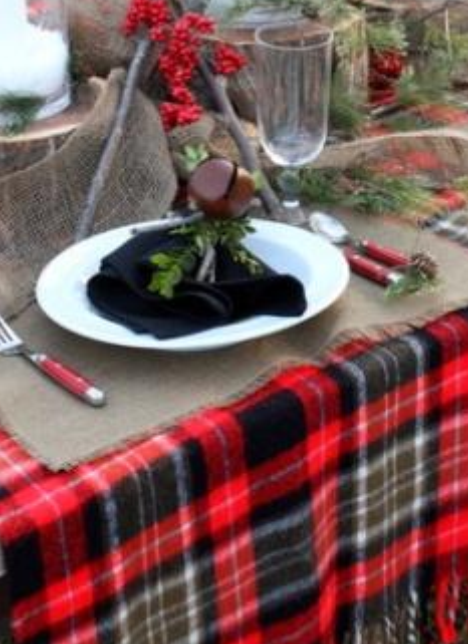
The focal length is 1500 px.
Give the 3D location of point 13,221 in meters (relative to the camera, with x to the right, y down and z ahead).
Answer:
(-0.23, -0.11, 1.59)

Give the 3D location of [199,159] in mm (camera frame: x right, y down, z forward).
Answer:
(-35, -168, 1546)

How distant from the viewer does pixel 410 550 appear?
1571 millimetres

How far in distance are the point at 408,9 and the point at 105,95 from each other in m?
0.52

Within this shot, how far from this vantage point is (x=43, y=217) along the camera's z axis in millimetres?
1607

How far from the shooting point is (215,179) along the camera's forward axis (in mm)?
1404

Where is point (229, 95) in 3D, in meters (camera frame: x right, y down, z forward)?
(0.00, -0.27, 1.81)

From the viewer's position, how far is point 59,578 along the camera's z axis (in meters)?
1.24

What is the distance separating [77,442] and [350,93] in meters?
0.70

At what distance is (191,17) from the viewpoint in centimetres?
164

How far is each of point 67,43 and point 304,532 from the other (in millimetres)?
669

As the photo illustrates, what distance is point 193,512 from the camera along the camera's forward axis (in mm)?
1320

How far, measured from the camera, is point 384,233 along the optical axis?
1.62 meters

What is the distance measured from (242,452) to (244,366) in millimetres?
91

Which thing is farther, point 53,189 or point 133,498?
point 53,189

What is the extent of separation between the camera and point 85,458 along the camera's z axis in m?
1.25

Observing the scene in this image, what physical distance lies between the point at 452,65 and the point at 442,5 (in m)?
0.12

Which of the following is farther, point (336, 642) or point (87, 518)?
point (336, 642)

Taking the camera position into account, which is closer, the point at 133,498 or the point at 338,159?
the point at 133,498

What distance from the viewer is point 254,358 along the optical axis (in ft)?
4.55

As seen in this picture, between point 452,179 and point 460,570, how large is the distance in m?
0.44
